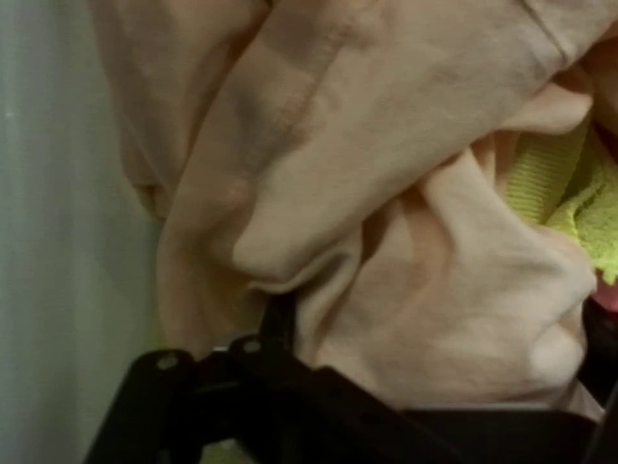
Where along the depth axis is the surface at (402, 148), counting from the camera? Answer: 10.5 centimetres.
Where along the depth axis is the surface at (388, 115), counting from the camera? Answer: 10.4 centimetres.
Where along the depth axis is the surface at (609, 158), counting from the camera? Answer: 14.2 centimetres.
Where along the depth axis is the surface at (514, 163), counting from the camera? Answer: 12.9 centimetres.
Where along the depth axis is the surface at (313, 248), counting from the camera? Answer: 11.5 centimetres.
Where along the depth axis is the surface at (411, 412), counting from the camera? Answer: 9.3 centimetres.
